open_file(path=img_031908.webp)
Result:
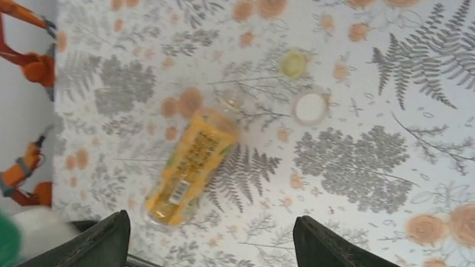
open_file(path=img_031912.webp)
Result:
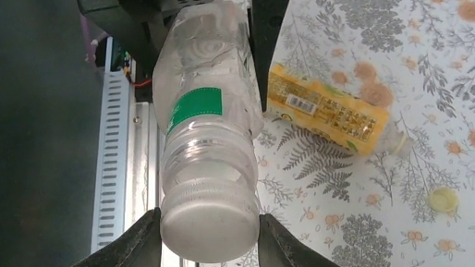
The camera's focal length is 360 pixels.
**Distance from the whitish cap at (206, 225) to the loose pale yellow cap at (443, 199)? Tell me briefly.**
From the loose pale yellow cap at (443, 199) to the whitish cap at (206, 225) it is 415mm.

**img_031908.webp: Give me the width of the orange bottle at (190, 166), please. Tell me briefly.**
Width-wise, the orange bottle at (190, 166) comes in at 57mm.

